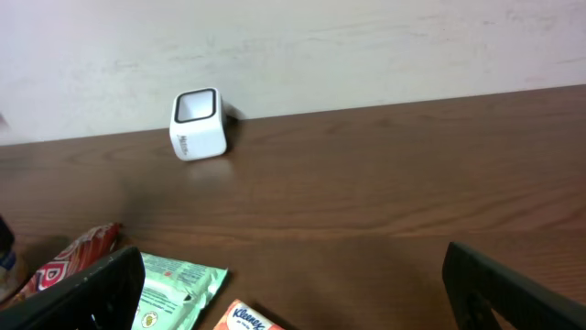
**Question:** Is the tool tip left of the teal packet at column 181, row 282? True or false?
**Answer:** False.

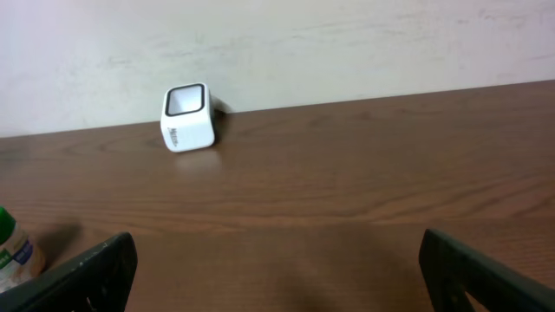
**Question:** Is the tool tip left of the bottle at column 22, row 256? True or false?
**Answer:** False.

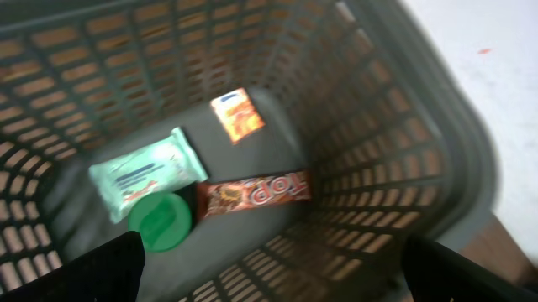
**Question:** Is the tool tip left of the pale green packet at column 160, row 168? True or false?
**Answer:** False.

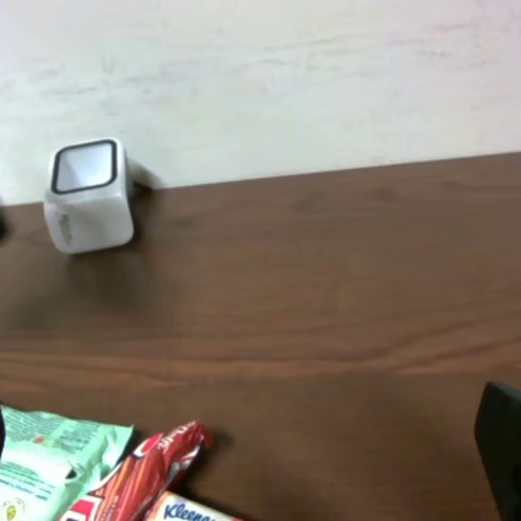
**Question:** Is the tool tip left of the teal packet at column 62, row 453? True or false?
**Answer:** False.

